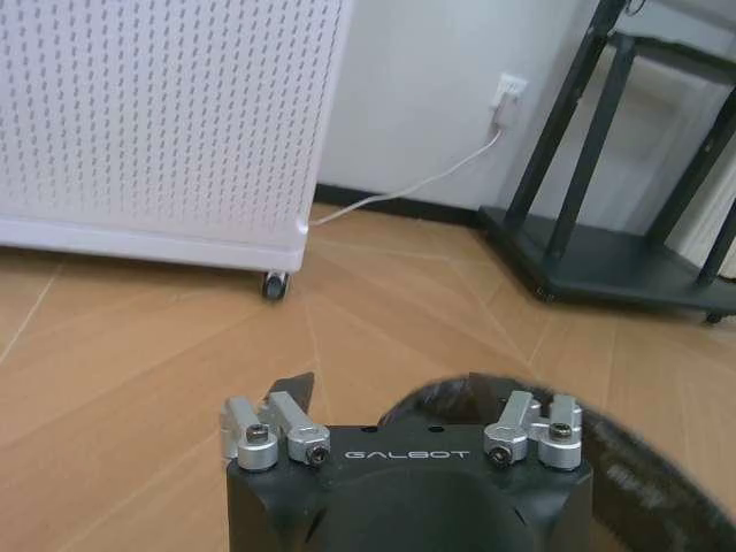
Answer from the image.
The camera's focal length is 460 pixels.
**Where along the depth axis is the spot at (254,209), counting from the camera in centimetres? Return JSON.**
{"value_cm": 70.6}

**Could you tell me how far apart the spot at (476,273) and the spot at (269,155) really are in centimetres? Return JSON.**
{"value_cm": 64.2}

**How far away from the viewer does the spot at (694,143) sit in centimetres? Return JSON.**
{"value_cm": 142.7}

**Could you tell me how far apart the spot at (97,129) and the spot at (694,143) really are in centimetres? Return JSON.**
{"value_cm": 163.8}

